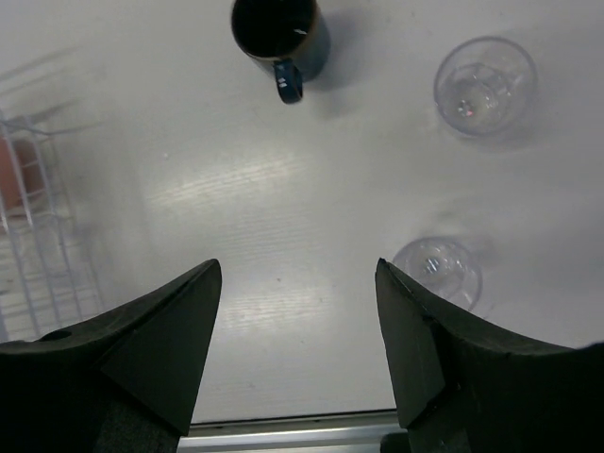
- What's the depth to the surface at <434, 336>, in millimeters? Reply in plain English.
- The camera is separated from the surface at <434, 336> by 77 millimeters.
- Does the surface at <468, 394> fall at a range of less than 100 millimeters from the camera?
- yes
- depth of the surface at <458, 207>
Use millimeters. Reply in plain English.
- The surface at <458, 207> appears at a camera distance of 317 millimeters.
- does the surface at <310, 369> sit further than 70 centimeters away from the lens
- no
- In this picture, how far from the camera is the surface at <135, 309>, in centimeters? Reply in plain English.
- The camera sees the surface at <135, 309> at a depth of 9 centimeters.
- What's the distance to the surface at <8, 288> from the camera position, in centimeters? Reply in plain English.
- Measured from the camera, the surface at <8, 288> is 43 centimeters away.
